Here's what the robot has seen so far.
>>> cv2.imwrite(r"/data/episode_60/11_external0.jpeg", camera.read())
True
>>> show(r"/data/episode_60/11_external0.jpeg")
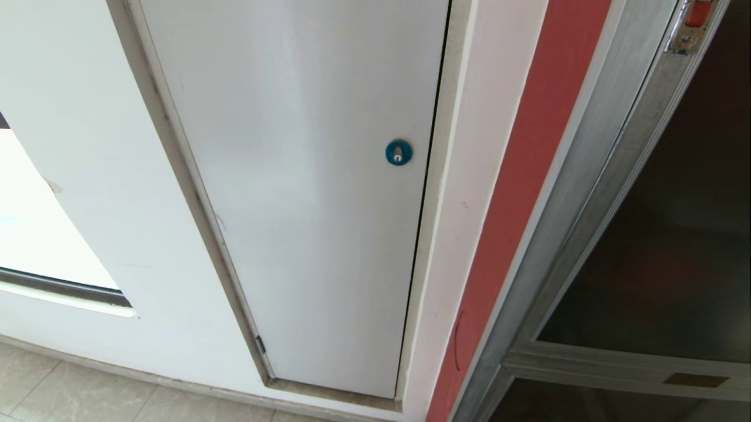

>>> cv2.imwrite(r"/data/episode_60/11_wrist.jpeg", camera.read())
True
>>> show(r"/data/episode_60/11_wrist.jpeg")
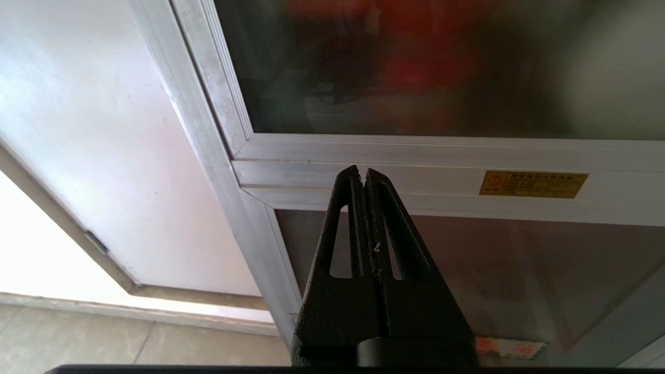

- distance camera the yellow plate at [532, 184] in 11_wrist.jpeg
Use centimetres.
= 31.2
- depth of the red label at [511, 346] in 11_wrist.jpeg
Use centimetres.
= 58.0
